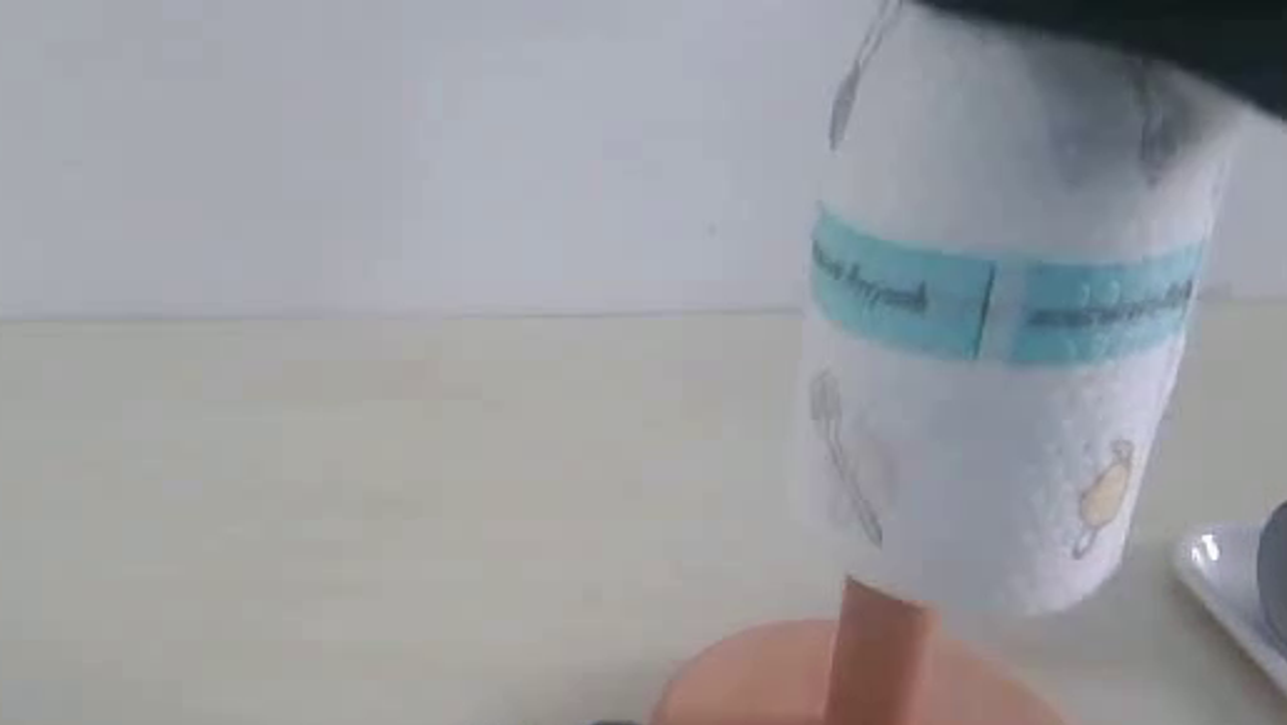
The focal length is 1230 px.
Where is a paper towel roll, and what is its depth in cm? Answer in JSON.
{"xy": [1020, 193], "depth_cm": 21.3}
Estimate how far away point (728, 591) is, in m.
0.461
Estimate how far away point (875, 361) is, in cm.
24.6
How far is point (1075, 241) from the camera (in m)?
0.216
